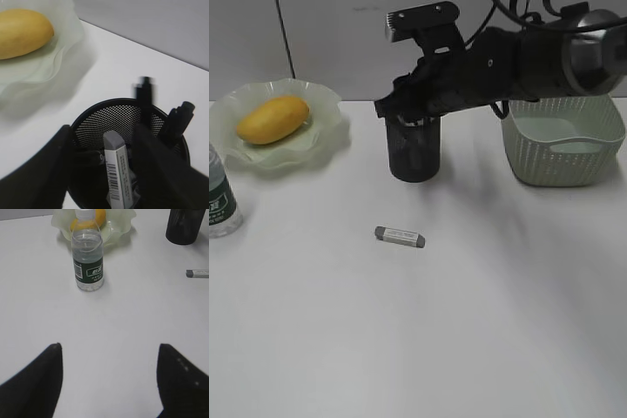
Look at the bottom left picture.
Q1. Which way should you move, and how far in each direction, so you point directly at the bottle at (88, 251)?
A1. Left 3.3 centimeters / up 0.9 centimeters.

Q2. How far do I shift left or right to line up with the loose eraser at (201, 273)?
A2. Right 20.4 centimeters.

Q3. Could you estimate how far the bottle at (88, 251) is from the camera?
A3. 40.3 centimeters.

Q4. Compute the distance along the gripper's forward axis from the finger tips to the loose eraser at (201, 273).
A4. 38.0 centimeters.

